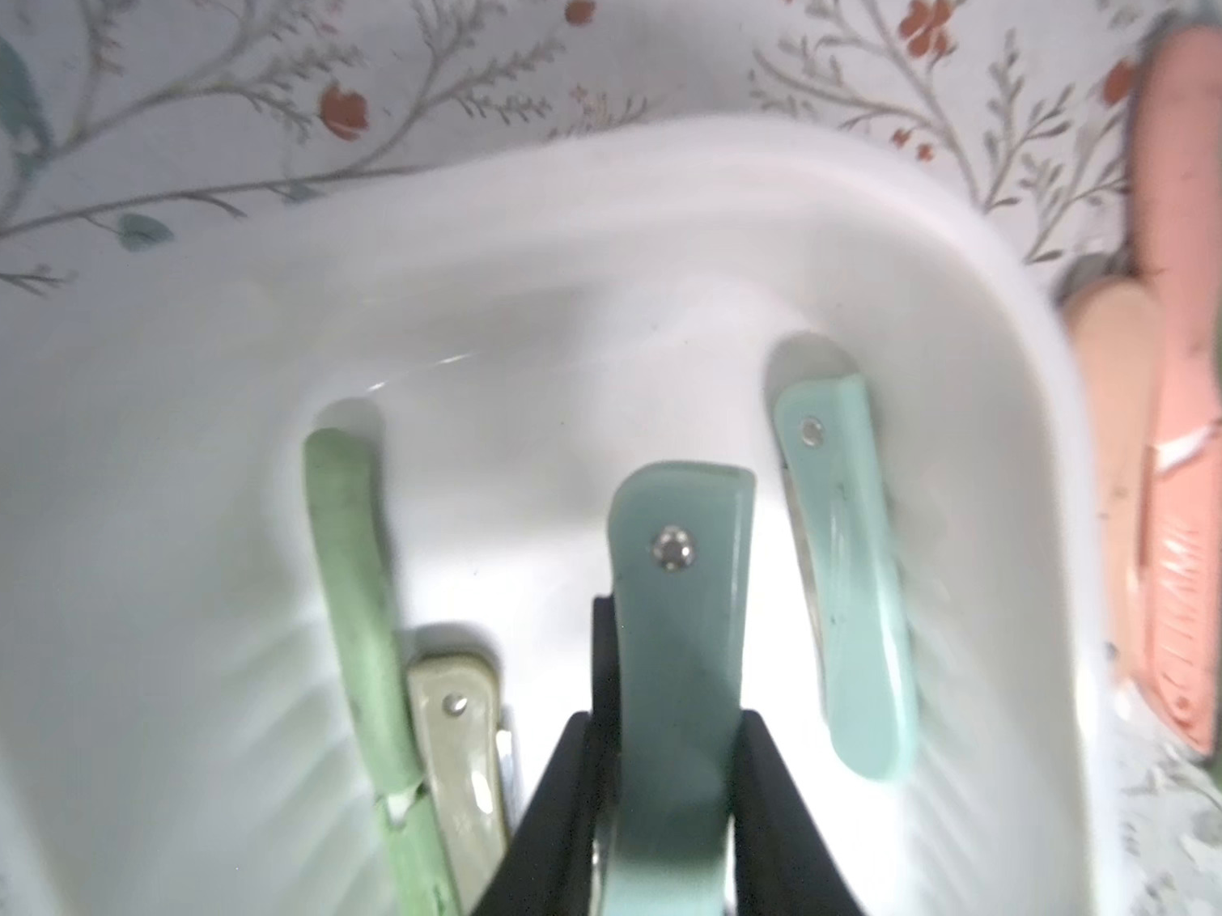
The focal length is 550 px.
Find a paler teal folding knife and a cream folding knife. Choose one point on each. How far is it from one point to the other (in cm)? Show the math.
Paler teal folding knife: at (841, 574), depth ≈ 13.7 cm
Cream folding knife: at (460, 752), depth ≈ 13.9 cm
Offset in the image plane ≈ 10.6 cm
Depth offset = 13.9 - 13.7 = 0.2 cm
Straight-line distance = √(offset in the image plane² + depth offset²) = √(10.6² + 0.2²) = 10.6 cm
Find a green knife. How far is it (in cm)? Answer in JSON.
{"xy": [355, 586], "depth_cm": 13.2}
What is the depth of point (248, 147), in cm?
12.7
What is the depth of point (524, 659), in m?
0.146
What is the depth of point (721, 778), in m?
0.089
